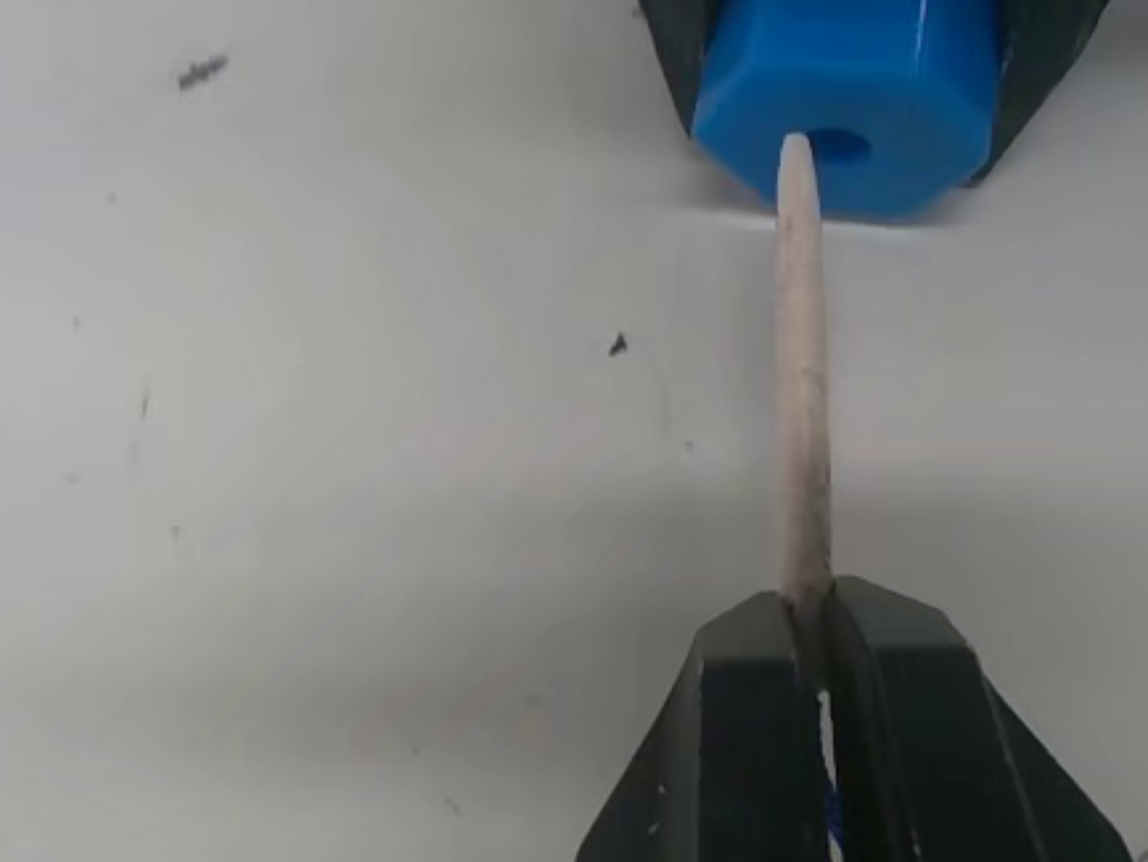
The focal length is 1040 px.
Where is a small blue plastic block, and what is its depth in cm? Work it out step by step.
Pixel: (855, 43)
Edge pixels: (707, 55), (998, 55)
Span in the image = 998 − 707 = 291 px
Physical span ≈ 3.1 cm
Distance from the camera = focal length × physical span / span in the image = 1040 × 3.1 / 291 = 11.1 cm
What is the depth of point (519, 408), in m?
0.134
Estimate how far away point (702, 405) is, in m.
0.130
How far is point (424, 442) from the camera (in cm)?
13.5
